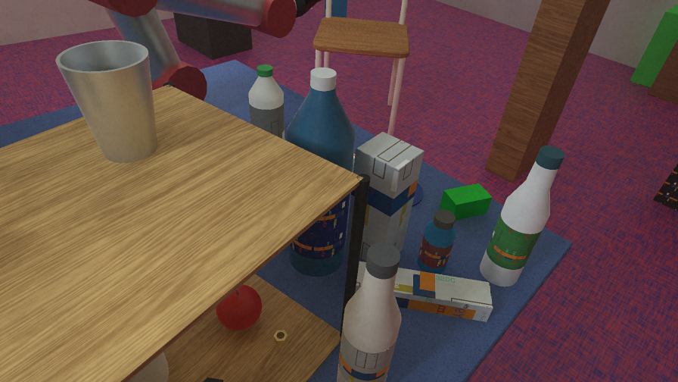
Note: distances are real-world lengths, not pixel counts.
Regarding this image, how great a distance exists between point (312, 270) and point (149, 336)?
1.281ft

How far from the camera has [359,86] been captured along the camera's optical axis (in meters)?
2.649

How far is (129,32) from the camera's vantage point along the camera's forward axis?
2.582 ft

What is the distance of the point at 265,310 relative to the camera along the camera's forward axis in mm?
598

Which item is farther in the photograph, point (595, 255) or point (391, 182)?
point (595, 255)

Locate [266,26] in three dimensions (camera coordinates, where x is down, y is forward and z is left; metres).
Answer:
(-0.404, 1.047, 0.177)

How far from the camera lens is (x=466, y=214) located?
0.774m

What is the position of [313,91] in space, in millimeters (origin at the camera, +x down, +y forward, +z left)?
(-116, 497, 30)

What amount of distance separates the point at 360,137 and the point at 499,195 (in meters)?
1.123

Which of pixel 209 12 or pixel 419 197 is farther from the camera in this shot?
pixel 209 12

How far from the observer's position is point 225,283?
11.87 inches

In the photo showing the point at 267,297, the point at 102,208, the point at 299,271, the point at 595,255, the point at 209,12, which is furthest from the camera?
the point at 595,255

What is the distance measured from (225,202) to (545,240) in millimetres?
602

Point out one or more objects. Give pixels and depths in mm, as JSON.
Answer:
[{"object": "bottle", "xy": [521, 221], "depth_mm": 582}, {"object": "box", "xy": [439, 293], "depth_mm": 602}]

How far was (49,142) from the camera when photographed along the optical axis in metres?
0.421

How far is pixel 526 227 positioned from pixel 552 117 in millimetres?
1523

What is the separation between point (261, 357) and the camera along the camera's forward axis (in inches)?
21.39

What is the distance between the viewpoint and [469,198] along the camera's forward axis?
763 mm
